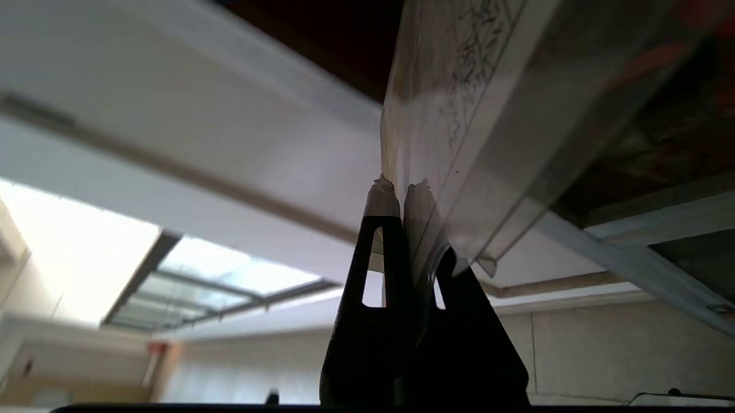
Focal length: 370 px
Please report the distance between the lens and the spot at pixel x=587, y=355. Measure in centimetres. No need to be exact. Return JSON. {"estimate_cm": 124}
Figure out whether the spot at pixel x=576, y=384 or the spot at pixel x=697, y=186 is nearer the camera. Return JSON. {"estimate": "spot at pixel x=697, y=186"}
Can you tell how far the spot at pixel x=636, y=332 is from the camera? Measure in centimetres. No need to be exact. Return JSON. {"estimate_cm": 116}
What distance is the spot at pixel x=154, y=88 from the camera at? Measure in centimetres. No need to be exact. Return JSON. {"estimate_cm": 60}
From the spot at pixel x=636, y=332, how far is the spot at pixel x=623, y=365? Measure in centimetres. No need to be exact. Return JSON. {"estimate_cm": 11}
